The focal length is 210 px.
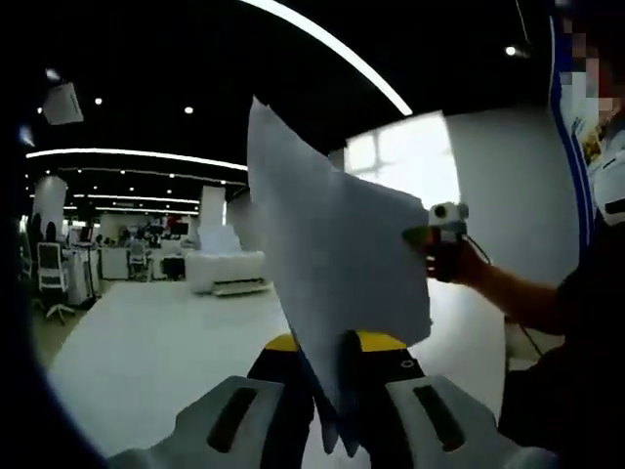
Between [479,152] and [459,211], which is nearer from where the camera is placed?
[459,211]

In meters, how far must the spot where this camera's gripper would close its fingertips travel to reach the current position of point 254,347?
0.294

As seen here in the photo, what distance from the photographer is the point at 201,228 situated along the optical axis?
0.920 m

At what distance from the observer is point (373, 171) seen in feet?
9.830

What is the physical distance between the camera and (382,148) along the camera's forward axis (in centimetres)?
290.5

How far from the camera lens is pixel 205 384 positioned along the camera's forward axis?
7.47 inches

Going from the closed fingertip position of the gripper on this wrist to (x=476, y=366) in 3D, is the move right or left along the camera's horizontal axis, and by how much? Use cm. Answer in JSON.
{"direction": "right", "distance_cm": 23.0}

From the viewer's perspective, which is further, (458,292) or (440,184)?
(440,184)

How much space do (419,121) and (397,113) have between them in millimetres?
415

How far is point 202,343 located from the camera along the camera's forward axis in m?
0.306

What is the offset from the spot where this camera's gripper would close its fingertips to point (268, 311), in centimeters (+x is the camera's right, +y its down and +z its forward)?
(-17.5, 16.7, 42.3)

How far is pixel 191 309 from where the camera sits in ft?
1.569

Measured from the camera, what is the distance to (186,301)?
0.539 m

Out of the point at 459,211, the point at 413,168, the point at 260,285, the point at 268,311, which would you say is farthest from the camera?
the point at 413,168

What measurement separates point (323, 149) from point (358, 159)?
0.860m

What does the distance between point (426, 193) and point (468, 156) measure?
794 millimetres

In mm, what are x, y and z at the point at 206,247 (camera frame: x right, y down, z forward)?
(-616, 60, 898)

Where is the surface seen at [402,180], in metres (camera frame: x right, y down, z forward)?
(1.019, -0.773, 2.693)

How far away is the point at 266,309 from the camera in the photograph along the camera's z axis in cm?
56.7

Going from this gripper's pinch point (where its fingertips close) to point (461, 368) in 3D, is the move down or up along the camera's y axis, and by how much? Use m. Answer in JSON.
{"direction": "down", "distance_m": 0.154}

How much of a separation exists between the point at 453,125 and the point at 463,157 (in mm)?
517

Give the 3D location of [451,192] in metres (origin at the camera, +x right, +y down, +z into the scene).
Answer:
(1.535, -0.537, 2.244)

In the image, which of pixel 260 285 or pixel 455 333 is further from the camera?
pixel 260 285

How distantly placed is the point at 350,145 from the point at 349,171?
50.0 cm

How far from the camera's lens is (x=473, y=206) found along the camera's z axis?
6.758 feet

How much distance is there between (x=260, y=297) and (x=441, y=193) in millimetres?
2464

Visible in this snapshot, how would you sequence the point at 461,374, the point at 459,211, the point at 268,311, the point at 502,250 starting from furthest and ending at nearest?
the point at 502,250 → the point at 268,311 → the point at 459,211 → the point at 461,374
